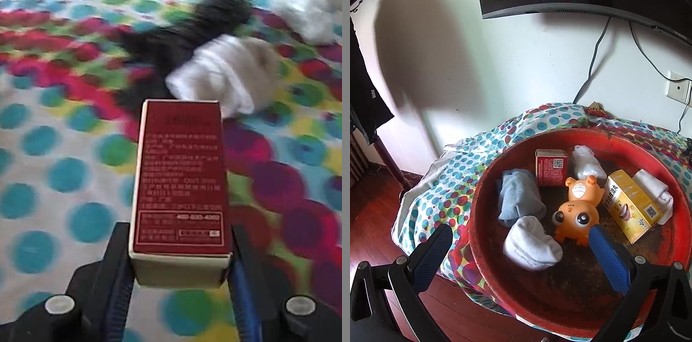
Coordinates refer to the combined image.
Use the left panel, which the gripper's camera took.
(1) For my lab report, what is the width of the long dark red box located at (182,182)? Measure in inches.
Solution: 1.1
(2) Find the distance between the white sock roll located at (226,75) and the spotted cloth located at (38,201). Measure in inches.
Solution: 4.9
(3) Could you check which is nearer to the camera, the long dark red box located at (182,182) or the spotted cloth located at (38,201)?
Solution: long dark red box
